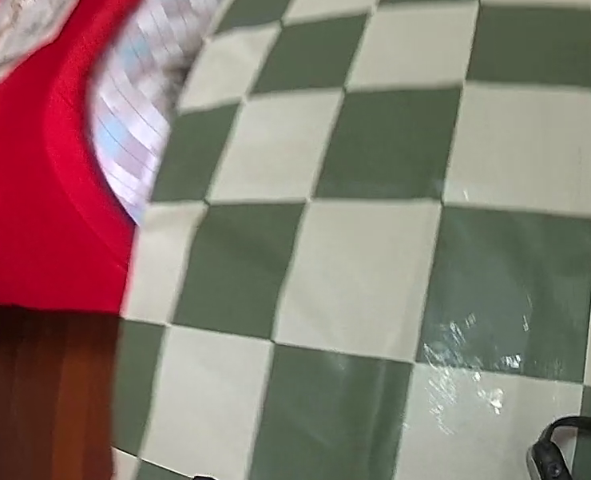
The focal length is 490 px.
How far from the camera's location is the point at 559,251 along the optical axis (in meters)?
0.19

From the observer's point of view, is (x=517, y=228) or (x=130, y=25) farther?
(x=130, y=25)

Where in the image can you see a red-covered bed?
(25, 60)

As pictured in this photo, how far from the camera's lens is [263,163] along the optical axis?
296 mm

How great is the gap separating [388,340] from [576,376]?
0.277 feet

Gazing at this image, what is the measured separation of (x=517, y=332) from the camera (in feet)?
0.62

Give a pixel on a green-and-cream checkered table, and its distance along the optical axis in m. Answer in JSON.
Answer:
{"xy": [345, 291], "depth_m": 0.234}

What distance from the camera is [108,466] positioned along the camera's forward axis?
2.707 ft

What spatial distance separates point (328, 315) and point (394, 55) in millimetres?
168

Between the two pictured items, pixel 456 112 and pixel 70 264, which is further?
pixel 70 264

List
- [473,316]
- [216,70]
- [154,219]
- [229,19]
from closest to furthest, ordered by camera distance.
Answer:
1. [473,316]
2. [154,219]
3. [216,70]
4. [229,19]

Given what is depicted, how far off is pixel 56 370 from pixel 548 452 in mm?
1077

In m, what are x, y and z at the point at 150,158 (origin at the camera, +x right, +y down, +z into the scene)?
(-0.120, -0.069, 0.387)

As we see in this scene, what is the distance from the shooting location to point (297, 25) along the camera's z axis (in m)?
0.35

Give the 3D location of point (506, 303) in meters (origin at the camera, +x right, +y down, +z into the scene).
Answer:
(0.090, 0.026, 0.196)

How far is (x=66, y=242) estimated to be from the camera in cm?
48.9

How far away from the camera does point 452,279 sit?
8.33 inches

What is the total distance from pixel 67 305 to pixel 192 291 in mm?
499

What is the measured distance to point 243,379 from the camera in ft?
0.79
